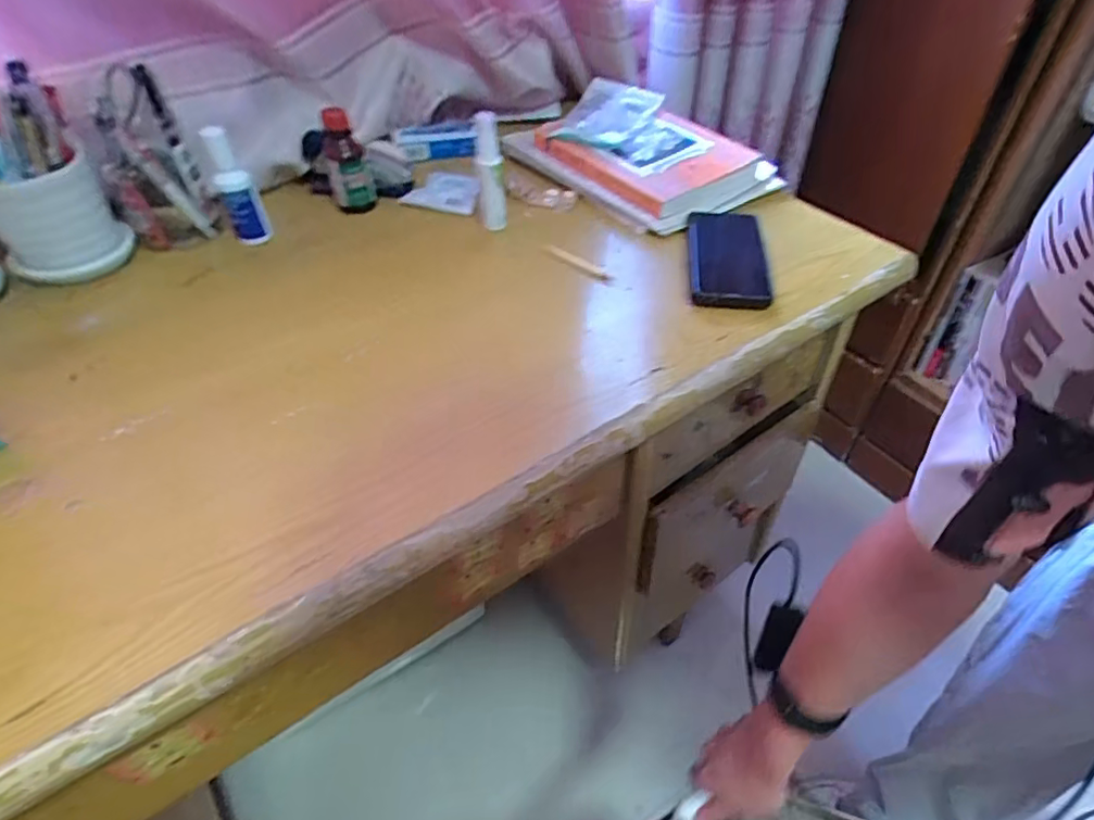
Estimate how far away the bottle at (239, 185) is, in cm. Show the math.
Edge pixels: (203, 127), (261, 244)
True span ≈ 13.2 cm
Apparent span = √((261 − 203)² + (244 − 127)²) = 131 px
Focal length ≈ 610 px
Distance = focal length × true span ÷ apparent span = 610 × 13.2 ÷ 131 = 61.5 cm
